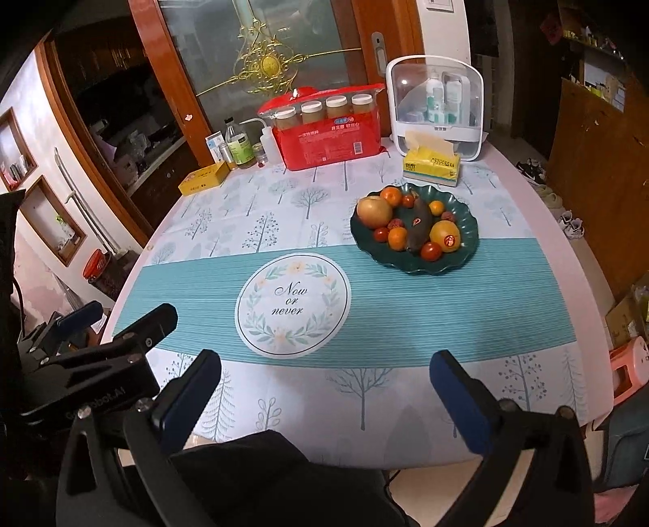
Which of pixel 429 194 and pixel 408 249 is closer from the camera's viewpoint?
pixel 408 249

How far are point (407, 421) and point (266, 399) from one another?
19.3 cm

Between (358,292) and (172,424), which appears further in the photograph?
(358,292)

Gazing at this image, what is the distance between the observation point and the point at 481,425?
6.4 cm

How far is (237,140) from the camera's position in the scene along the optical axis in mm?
689

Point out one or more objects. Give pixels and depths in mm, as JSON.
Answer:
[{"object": "stickered yellow fruit", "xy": [445, 236], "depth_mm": 362}, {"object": "dark green scalloped plate", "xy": [463, 206], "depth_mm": 422}, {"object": "dark avocado", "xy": [418, 225], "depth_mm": 393}, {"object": "apple", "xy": [373, 211], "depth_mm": 415}]

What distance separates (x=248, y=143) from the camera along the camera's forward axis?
72.2cm

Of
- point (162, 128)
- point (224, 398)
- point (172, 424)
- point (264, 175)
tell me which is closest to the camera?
point (172, 424)

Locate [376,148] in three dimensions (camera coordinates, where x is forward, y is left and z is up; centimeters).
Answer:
(62.9, -14.7, 37.4)

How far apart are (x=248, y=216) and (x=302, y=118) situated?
296 mm

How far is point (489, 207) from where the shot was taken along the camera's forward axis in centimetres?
43.9

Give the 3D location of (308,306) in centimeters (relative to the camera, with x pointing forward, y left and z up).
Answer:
(39.4, 2.8, -4.3)

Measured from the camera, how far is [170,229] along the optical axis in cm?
65.9

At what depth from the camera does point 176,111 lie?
0.658 m

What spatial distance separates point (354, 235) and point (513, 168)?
0.557 meters

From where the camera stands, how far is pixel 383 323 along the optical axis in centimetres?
34.8

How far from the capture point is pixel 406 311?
35.1 centimetres

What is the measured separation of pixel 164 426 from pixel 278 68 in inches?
35.13
